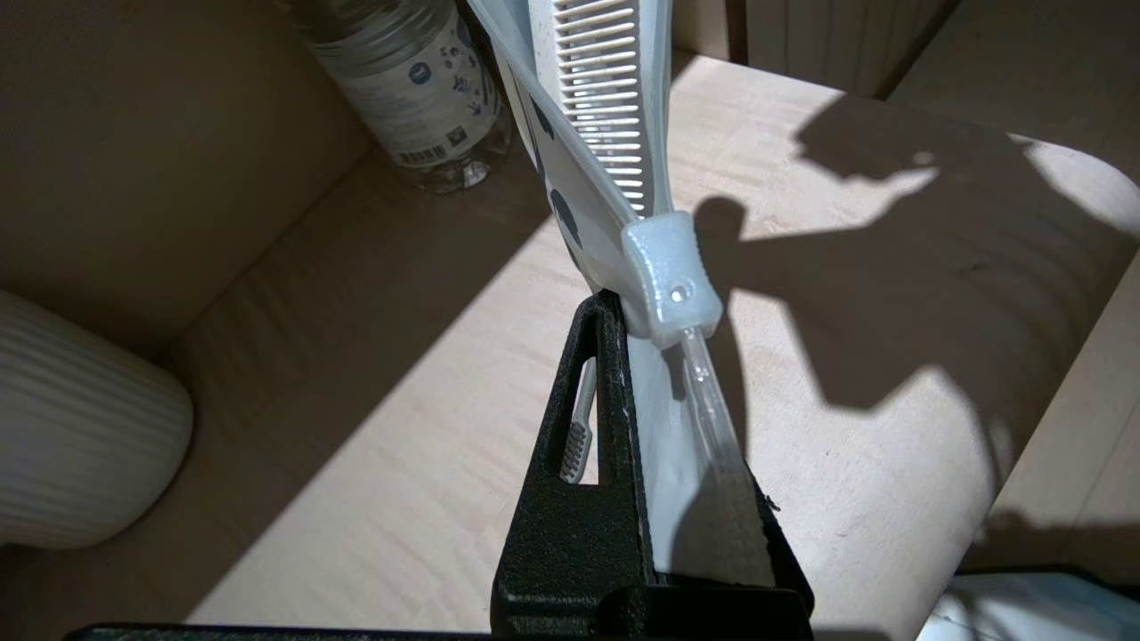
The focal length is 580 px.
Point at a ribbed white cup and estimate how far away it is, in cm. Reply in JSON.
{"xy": [96, 412], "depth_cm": 23.9}
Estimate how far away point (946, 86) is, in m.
1.267
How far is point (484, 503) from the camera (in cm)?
22.5
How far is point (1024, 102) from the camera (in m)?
1.191
